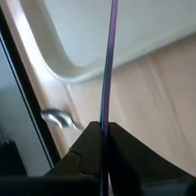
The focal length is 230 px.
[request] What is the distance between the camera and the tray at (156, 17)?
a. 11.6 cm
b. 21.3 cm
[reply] b. 21.3 cm
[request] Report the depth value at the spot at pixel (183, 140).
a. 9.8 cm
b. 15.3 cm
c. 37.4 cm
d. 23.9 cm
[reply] d. 23.9 cm
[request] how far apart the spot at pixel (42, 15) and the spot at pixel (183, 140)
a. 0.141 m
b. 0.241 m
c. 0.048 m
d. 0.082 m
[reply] b. 0.241 m
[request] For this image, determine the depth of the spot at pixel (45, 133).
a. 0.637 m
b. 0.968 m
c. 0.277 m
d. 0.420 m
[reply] d. 0.420 m
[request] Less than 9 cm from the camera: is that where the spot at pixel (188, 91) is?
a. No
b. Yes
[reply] a. No
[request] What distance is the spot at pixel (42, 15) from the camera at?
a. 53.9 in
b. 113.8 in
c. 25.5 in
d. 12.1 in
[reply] d. 12.1 in
